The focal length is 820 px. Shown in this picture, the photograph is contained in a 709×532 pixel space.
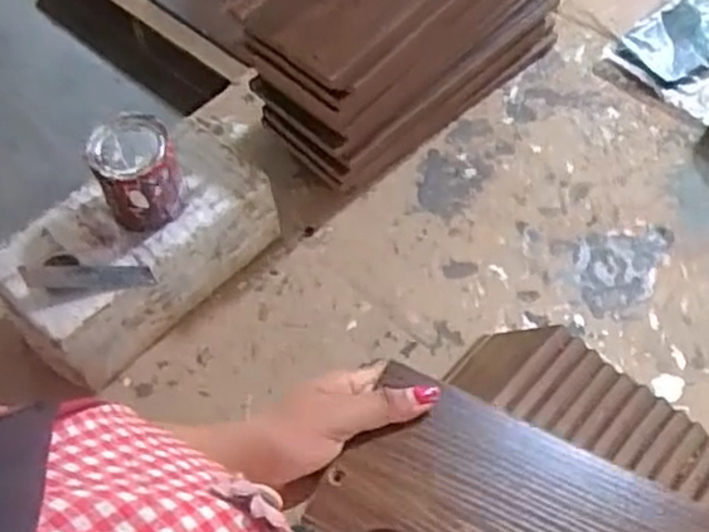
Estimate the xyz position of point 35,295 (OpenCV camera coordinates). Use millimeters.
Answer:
(-249, 23, 641)

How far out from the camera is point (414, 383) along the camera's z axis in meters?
0.51

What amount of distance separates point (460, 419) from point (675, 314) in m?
0.34

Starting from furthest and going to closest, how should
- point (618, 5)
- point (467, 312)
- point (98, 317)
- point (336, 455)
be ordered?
point (618, 5)
point (467, 312)
point (98, 317)
point (336, 455)

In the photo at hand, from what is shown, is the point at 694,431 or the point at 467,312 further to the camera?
the point at 467,312

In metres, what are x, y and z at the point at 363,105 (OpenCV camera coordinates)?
(0.008, -0.137, 0.694)

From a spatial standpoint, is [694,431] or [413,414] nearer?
[413,414]

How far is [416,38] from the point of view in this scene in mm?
689

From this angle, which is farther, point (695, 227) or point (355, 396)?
point (695, 227)

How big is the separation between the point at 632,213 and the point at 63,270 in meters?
0.52

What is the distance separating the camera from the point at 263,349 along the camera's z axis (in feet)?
2.32

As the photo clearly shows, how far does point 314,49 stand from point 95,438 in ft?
1.40

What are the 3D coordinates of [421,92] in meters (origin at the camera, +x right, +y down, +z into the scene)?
(0.064, -0.166, 0.780)

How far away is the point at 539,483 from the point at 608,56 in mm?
589

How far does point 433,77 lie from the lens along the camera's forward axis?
780 millimetres

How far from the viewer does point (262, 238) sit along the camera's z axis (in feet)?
2.51

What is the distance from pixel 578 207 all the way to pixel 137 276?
1.403ft

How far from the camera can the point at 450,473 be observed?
0.47m

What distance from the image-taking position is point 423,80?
2.518 ft

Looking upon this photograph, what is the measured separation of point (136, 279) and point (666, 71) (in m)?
0.60

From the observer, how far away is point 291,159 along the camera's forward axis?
31.84 inches

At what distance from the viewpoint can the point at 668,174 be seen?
82.5 centimetres

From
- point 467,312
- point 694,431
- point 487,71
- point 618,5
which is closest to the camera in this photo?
point 694,431
